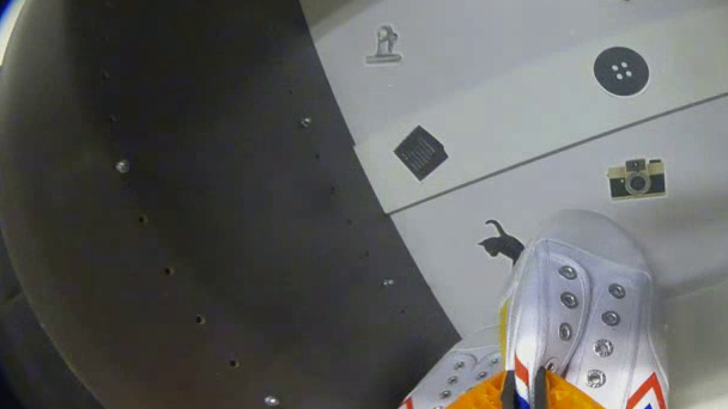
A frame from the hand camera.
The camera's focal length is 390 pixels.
Question: depth from camera for pixel [493, 85]
Answer: Maybe 0.261 m.

Question: Check: pixel [465, 141] nearer than 0.19 m to camera?
Answer: No.

Question: Distance of pixel [566, 34] from the lens?
Answer: Close to 0.224 m.

Question: Need depth of pixel [319, 276] from the camera.
Answer: Estimated at 0.251 m.

Question: Estimate the distance that separates pixel [679, 335] and pixel [465, 141].
Answer: The distance is about 0.224 m.

Question: How far does the camera sit from pixel [527, 113]?
Answer: About 0.252 m.

Question: Compute the depth of pixel [519, 236] in camera coordinates.
Answer: Close to 0.276 m.

